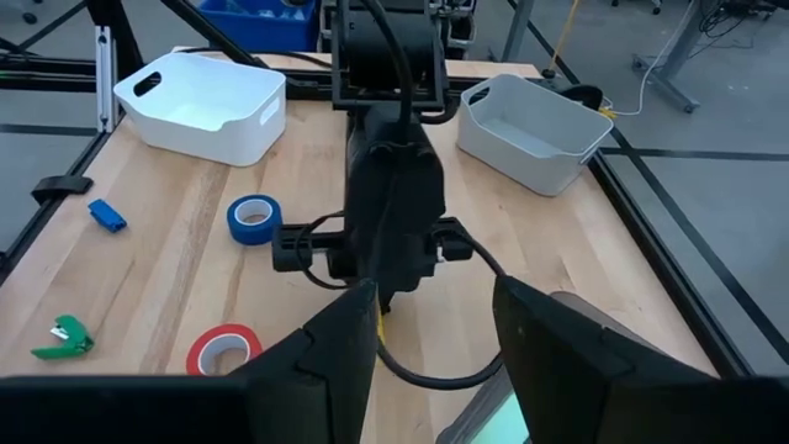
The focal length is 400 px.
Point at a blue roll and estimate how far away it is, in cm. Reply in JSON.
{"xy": [253, 211], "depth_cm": 47.7}
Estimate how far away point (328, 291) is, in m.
0.427
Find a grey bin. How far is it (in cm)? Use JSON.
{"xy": [533, 133], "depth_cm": 65.4}
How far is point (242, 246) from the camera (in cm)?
46.0
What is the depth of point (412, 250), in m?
0.281
